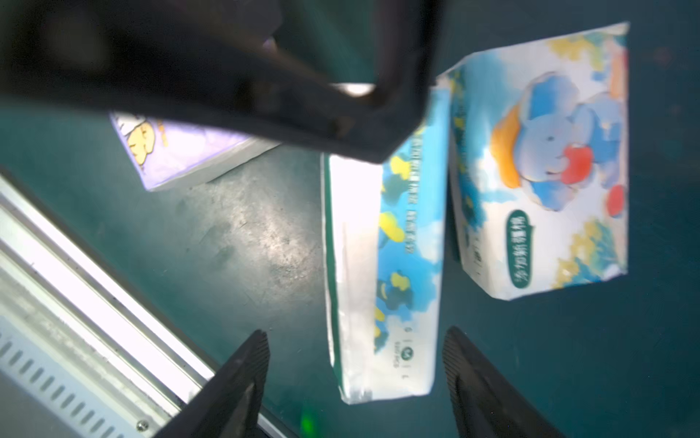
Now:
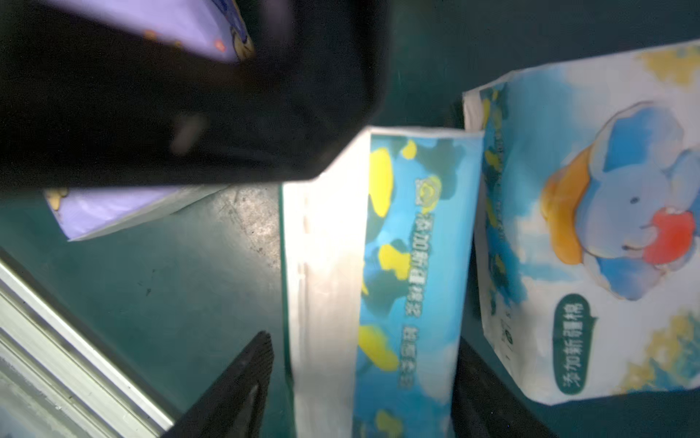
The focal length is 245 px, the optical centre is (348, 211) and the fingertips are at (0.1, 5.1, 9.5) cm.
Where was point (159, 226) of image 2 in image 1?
[195, 194]
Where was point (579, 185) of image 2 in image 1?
[513, 130]
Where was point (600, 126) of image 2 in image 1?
[524, 89]
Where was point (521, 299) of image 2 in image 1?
[483, 220]
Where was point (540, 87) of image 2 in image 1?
[484, 65]
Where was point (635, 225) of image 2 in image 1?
[552, 156]
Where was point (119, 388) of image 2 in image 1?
[160, 338]
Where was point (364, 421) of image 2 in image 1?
[383, 281]
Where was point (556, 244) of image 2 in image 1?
[502, 174]
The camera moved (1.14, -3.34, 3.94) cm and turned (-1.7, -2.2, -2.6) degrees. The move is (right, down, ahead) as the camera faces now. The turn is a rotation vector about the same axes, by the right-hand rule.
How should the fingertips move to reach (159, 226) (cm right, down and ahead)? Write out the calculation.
Match in image 1: (195, 194)
Lens distortion: small
With the camera's turn undone = (195, 194) rotated by (1.7, 2.2, 2.6) degrees = (208, 181)
Shift in x = 208 - 159 = 49 px
Pixels from centre = 208 - 348 = -140 px
Depth = (focal length × move right - pixels from centre × move ahead) / shift = (245 × 1.14 - (-140) × 3.94) / 49 = (279.3 - (-551.6)) / 49 = 830.9 / 49 = 17.0 cm
Right of the camera = (x - centre x) × depth / focal length = (159 - 348) × 17.0 / 245 = -13.1 cm
Down from the camera = (y - centre y) × depth / focal length = (226 - 211) × 17.0 / 245 = 1.0 cm
Offset = (right, down, depth) - fingertips = (-13.1, 1.0, 17.0) - (0.1, 5.1, 9.5) = (-13.2, -4.1, 7.5) cm
Between the fingers? no
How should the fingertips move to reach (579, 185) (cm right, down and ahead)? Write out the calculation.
Match in image 1: (513, 130)
Lens distortion: small, but non-square pixels can throw off triangulation
Estimated depth ≈ 9.6 cm
Right of the camera = (x - centre x) × depth / focal length = (579 - 348) × 9.6 / 245 = 9.1 cm
Down from the camera = (y - centre y) × depth / focal length = (185 - 211) × 9.6 / 245 = -1.0 cm
Offset = (right, down, depth) - fingertips = (9.1, -1.0, 9.6) - (0.1, 5.1, 9.5) = (9.0, -6.1, 0.1) cm
Between the fingers? no
